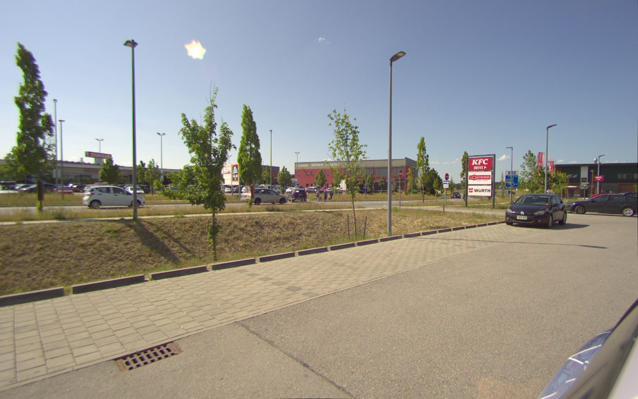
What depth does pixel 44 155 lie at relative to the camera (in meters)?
14.4

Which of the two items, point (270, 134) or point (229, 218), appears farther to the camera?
point (270, 134)

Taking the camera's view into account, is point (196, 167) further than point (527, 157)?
No

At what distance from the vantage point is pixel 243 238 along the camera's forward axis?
48.7 ft

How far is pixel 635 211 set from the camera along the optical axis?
74.3 feet

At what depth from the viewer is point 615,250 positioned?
28.3 feet

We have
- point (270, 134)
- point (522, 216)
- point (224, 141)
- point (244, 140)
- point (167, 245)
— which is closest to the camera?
point (224, 141)

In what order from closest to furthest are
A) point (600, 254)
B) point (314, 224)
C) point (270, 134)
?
point (600, 254), point (314, 224), point (270, 134)

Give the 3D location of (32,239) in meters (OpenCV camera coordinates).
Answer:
(-9.04, 1.36, 10.58)

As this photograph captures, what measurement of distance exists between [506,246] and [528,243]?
1325 mm

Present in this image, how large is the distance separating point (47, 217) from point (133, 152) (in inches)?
192

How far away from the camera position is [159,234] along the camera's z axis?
1304 centimetres

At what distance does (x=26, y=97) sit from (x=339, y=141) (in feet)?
45.3

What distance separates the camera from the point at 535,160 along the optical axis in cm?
3253

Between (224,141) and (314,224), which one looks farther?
(314,224)

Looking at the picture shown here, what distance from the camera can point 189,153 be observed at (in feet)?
36.4

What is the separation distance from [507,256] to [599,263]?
172cm

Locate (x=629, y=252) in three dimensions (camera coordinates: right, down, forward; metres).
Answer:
(8.09, 1.39, 8.48)

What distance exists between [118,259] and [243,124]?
41.7 feet

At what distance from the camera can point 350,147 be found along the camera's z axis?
52.3 feet

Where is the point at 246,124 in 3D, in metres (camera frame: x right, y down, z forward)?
(-4.57, -4.52, 21.88)

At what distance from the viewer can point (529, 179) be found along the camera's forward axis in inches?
1334

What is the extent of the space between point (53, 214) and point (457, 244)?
1640cm
